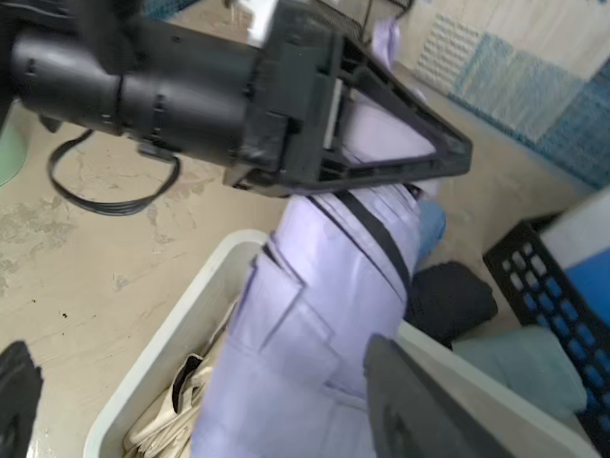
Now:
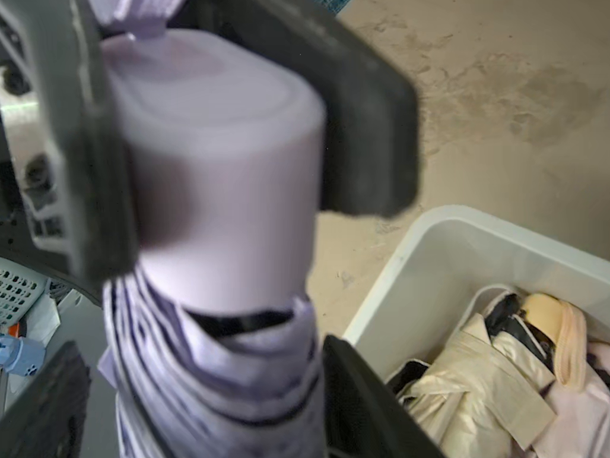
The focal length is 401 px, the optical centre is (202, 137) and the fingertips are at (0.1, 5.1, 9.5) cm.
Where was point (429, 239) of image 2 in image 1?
[231, 254]
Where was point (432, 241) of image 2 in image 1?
[232, 256]
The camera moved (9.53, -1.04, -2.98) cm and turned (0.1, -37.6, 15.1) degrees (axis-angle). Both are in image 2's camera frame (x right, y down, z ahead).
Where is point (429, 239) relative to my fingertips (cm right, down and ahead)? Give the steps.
Match in image 1: (231, 254)
Lens distortion: small
Without the rotation = (231, 254) rotated by (-0.1, 37.6, -15.1) degrees = (605, 238)
Parallax in x = 605 − 429 = 176 px
Pixels from centre = 605 − 202 = 403 px
Depth = (focal length × move right − pixels from centre × move ahead) / parallax = (401 × 9.53 − 403 × (-2.98)) / 176 = (3821.53 − (-1200.94)) / 176 = 5022.47 / 176 = 28.5 cm
Right of the camera ≈ 16.2 cm
Down from the camera ≈ 6.8 cm
From the fingertips = (right, down, depth) − fingertips = (16.2, 6.8, 28.5) − (0.1, 5.1, 9.5) = (16.1, 1.7, 19.0) cm
Is that point where the fingertips would close? no
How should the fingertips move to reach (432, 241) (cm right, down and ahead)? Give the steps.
Match in image 1: (232, 256)
Lens distortion: small
Without the rotation = (232, 256) rotated by (-0.1, 37.6, -15.1) degrees = (608, 241)
Parallax in x = 608 − 432 = 176 px
Pixels from centre = 608 − 202 = 406 px
Depth = (focal length × move right − pixels from centre × move ahead) / parallax = (401 × 9.53 − 406 × (-2.98)) / 176 = (3821.53 − (-1209.88)) / 176 = 5031.41 / 176 = 28.6 cm
Right of the camera ≈ 16.5 cm
Down from the camera ≈ 6.9 cm
From the fingertips = (right, down, depth) − fingertips = (16.5, 6.9, 28.6) − (0.1, 5.1, 9.5) = (16.4, 1.8, 19.1) cm
Is that point where the fingertips would close? no
